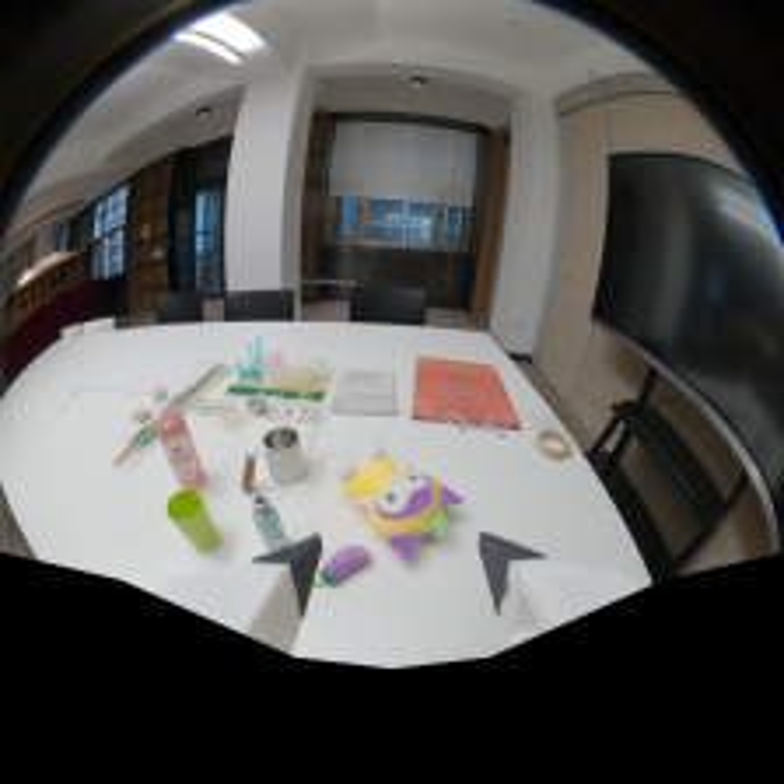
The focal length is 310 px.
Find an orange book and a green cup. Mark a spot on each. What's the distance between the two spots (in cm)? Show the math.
Orange book: at (467, 393), depth ≈ 89.1 cm
Green cup: at (194, 519), depth ≈ 35.5 cm
Difference in the image plane ≈ 55.0 cm
Depth difference = 89.1 - 35.5 = 53.6 cm
Total distance = √(difference in the image plane² + depth difference²) = √(55.0² + 53.6²) = 76.8 cm
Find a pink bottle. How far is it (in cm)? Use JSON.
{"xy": [180, 453], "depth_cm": 45.2}
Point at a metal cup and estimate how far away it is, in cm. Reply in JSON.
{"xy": [285, 456], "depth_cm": 52.5}
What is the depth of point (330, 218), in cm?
434.5
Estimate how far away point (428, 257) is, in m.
4.762
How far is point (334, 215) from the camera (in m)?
4.332
